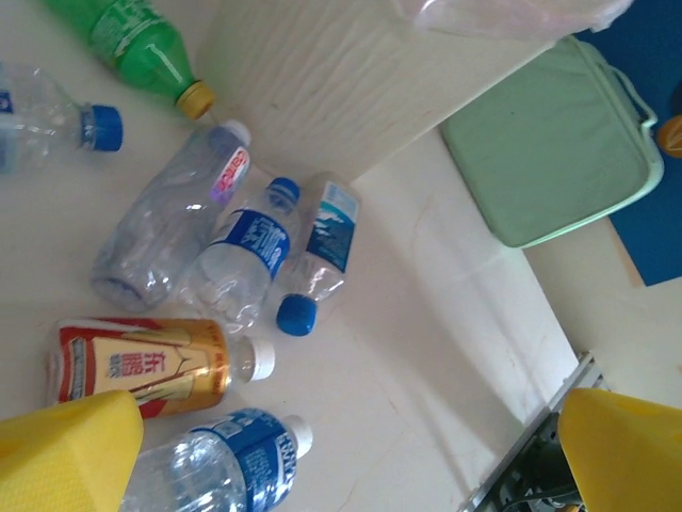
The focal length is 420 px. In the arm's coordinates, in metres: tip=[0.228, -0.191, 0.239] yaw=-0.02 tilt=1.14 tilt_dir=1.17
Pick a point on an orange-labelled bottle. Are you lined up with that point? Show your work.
Orange-labelled bottle: at (144, 368)
Spot straight below the gripper: (144, 466)
Error right in the image ≈ -0.009 m
Error up in the image ≈ 0.048 m
Image right, in the arm's axes = (cos(yaw), sin(yaw)) = (cos(-0.02), sin(-0.02)) = (1.000, -0.020)
Image up, in the arm's axes = (-sin(yaw), cos(yaw)) = (0.020, 1.000)
Move = error right · image right + error up · image up = -0.009 · (1.000, -0.020) + 0.048 · (0.020, 1.000) = (-0.008, 0.048) m
Target = tip + move = (0.228, -0.191) + (-0.008, 0.048) = (0.220, -0.143) m
Length of the move = √((-0.008)² + 0.048²) = 0.049 m
Lined up (within 0.02 m)? 0.049 ≥ 0.02, so no
